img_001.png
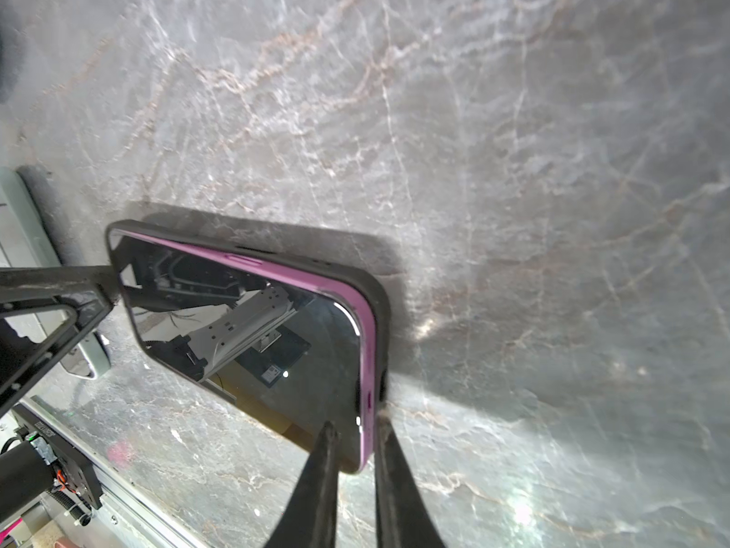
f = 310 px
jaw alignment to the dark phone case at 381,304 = Right by 0.4 inches and up by 1.2 inches
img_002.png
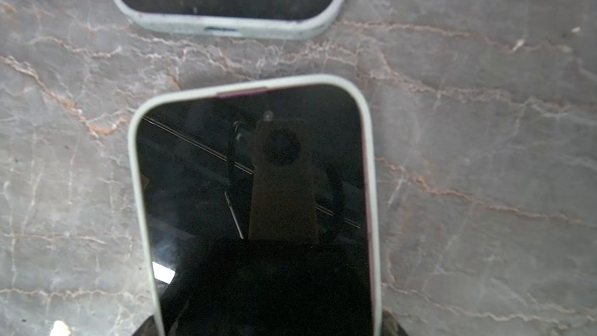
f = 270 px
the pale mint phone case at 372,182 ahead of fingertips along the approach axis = 0.7 inches
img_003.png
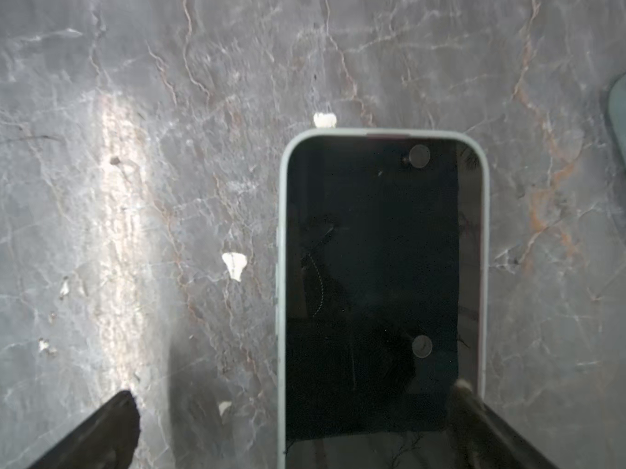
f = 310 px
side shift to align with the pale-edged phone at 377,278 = Right by 1.3 inches
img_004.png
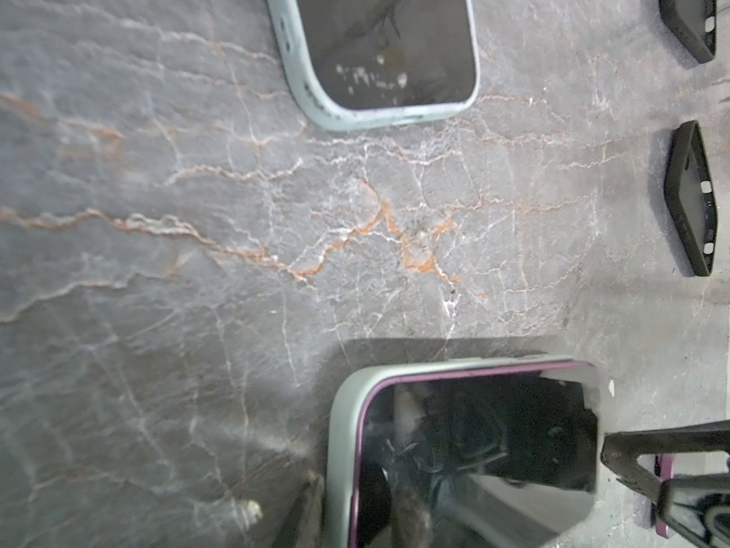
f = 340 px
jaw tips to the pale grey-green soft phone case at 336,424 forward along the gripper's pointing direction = 0.4 inches
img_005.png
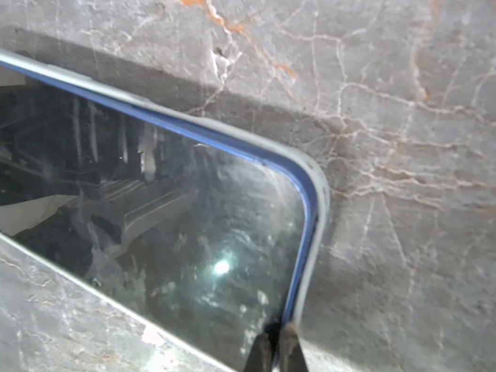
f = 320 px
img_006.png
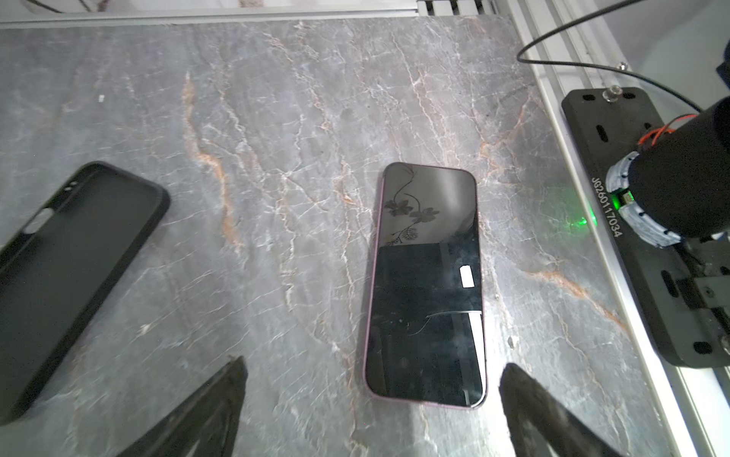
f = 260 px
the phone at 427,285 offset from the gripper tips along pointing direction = 2.9 inches
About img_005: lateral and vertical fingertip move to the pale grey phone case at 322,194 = Right by 0.6 inches and up by 1.7 inches
